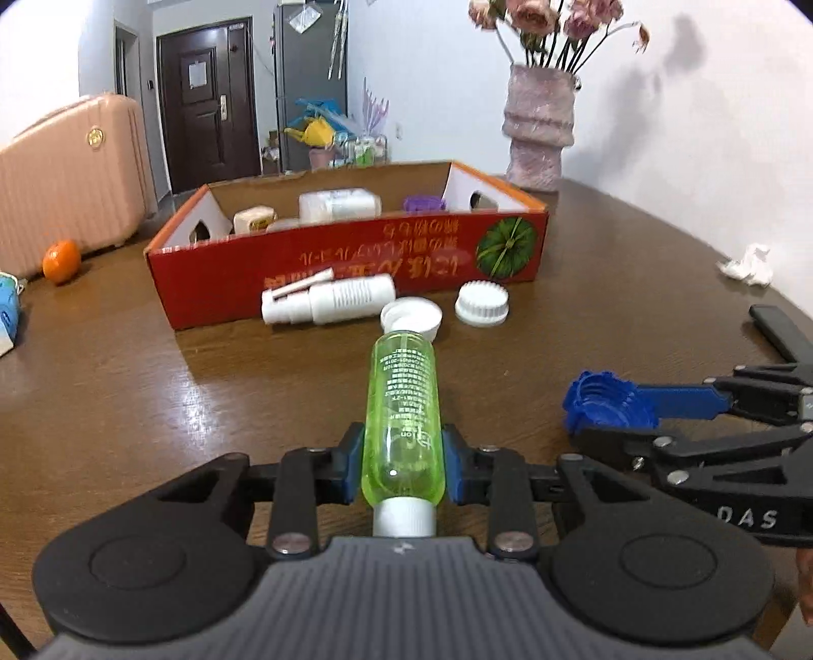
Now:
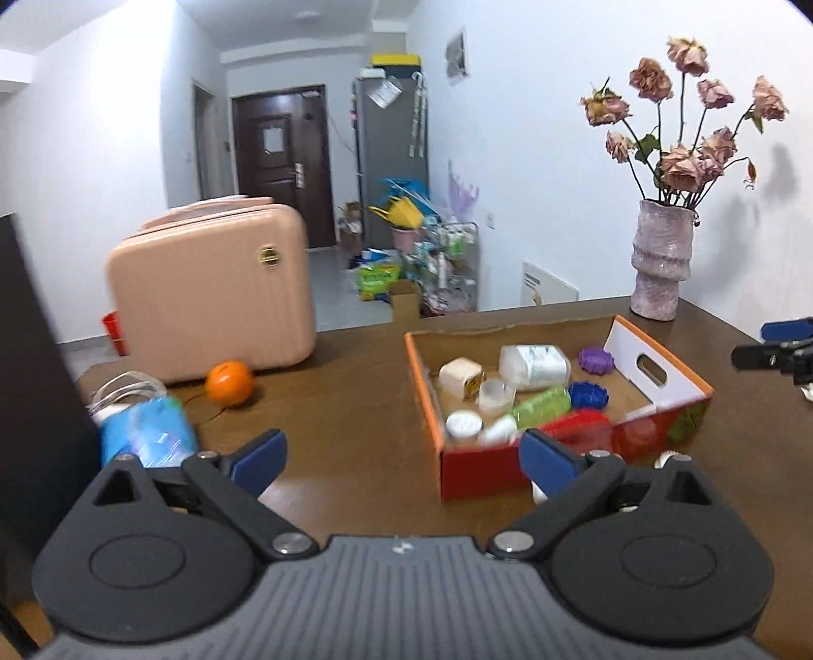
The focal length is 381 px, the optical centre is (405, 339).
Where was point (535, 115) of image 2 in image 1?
[440, 22]
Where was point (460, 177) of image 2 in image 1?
[373, 93]
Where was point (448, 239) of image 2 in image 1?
[354, 151]
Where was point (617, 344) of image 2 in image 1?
[454, 191]
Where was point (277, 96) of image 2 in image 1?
[203, 31]
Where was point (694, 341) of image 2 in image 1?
[576, 209]
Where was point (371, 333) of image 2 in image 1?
hidden
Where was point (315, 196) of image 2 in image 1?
[240, 127]
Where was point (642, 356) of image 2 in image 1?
[475, 194]
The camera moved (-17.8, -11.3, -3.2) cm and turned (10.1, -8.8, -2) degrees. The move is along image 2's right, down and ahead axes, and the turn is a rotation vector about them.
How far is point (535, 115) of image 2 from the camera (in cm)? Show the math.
In image 1: (440, 22)
Lens distortion: too large to triangulate
Depth ≈ 130.3 cm
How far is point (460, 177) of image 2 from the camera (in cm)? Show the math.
In image 1: (373, 93)
Lens distortion: too large to triangulate
Depth ≈ 225.6 cm
